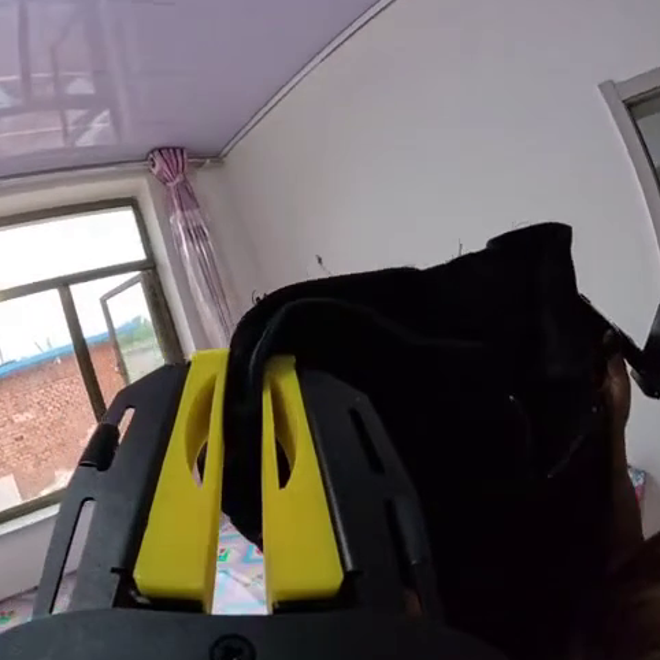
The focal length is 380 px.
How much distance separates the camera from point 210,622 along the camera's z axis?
0.04 meters

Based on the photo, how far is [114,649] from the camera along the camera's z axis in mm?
37

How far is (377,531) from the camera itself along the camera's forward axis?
7.1 cm

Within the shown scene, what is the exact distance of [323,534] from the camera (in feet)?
0.23

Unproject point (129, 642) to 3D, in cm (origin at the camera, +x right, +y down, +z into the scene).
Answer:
(-2.6, 4.5, 3.8)

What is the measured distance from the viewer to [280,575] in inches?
2.39

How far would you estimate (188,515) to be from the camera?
67 millimetres

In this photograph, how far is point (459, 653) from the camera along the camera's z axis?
4.6cm

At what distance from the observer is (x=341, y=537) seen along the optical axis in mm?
69

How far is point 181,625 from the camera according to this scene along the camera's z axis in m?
0.04
